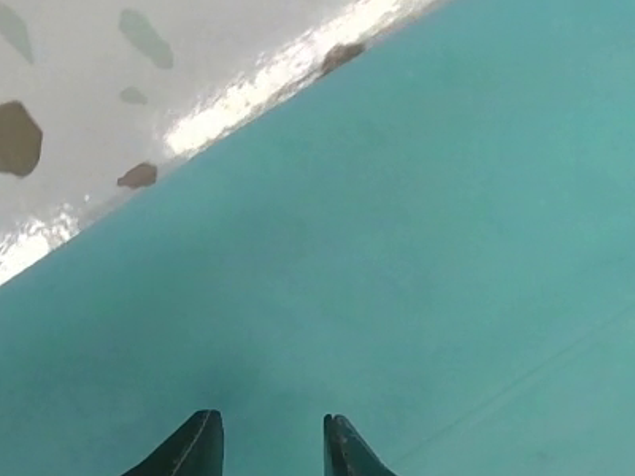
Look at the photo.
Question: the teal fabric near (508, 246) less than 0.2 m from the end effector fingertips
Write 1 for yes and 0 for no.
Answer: 1

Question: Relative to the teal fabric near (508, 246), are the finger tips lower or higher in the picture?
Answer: lower

